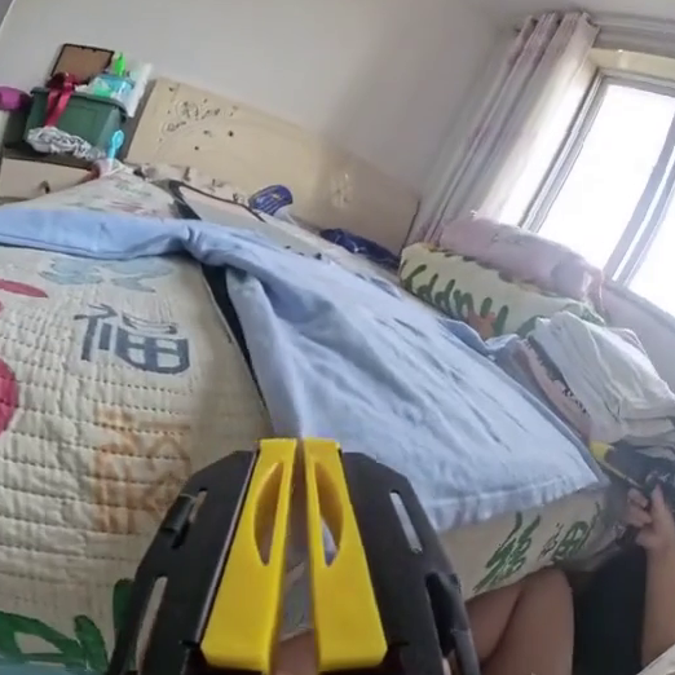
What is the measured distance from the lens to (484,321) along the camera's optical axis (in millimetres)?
1323

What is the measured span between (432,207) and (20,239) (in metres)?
2.529

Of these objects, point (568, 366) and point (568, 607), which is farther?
point (568, 366)

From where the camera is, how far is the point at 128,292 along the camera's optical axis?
299 mm

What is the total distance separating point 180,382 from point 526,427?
416 millimetres

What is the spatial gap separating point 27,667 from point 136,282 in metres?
0.330

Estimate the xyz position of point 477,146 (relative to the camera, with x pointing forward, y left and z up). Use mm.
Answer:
(2201, -911, 1279)

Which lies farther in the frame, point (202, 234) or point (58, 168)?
point (58, 168)

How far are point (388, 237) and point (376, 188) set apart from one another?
0.370 meters

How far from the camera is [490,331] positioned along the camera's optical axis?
1299mm

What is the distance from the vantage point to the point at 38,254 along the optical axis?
278mm

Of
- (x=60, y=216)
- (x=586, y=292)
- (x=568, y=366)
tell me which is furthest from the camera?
(x=586, y=292)

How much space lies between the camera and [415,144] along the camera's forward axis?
252.2 cm

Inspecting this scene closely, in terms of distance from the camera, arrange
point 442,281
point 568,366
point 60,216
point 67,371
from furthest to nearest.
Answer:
1. point 442,281
2. point 568,366
3. point 60,216
4. point 67,371

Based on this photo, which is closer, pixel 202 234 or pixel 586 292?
pixel 202 234

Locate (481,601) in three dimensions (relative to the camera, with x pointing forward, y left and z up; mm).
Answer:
(429, -233, -379)

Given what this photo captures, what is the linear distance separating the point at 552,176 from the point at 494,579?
2508mm

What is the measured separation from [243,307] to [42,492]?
226mm

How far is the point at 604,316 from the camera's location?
139.7 cm

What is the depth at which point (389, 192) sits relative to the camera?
8.542 feet

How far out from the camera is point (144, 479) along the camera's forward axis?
157mm

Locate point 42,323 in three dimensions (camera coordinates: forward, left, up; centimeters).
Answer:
(18.1, 17.9, 2.0)

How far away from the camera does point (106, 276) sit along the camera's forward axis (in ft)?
1.030
